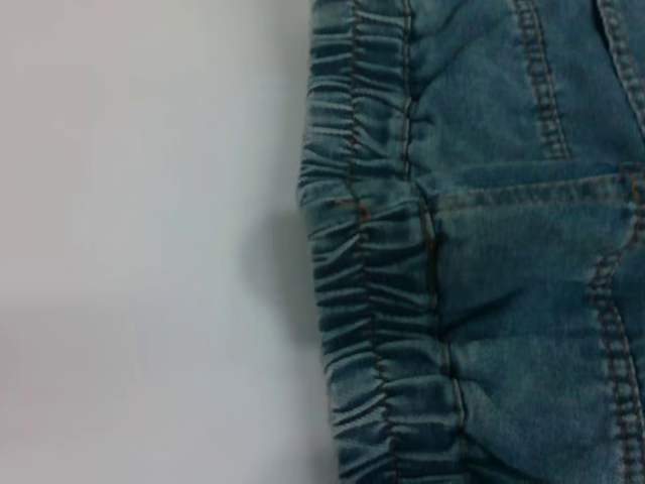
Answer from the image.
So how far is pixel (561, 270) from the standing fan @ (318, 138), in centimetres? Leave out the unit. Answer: Not in this picture
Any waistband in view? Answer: Yes
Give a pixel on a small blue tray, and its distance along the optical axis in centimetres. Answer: Not in view
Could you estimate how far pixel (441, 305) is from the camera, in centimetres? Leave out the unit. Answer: 21.2
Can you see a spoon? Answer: No
